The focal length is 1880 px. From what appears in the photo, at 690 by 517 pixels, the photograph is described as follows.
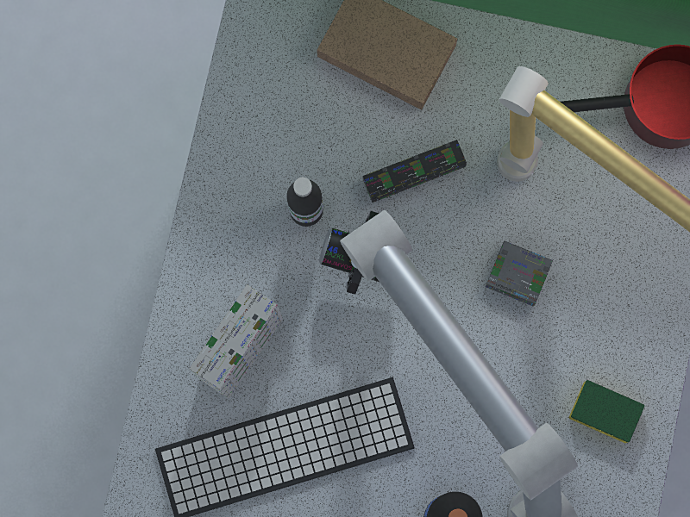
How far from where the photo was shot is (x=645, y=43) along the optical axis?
354.3cm

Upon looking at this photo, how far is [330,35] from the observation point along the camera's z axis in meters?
3.342

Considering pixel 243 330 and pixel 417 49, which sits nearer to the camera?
pixel 243 330

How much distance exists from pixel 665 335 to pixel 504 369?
0.291 meters

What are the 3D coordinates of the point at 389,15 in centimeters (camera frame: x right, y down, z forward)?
(7.9, -43.2, 334.7)

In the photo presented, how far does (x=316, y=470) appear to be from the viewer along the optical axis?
3.264 metres

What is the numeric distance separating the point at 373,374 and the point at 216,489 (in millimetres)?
340

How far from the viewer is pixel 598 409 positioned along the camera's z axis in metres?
3.254

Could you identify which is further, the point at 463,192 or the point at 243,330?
the point at 463,192

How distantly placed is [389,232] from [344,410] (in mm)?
512

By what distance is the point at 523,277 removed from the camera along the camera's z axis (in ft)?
10.795

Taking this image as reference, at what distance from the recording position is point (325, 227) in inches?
131.64

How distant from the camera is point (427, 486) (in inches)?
128.97

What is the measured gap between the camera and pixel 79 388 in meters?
4.127

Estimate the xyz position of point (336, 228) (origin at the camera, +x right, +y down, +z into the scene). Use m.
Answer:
(-0.015, -0.053, 3.343)

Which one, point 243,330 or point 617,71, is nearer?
point 243,330

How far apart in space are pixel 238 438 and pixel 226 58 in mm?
685
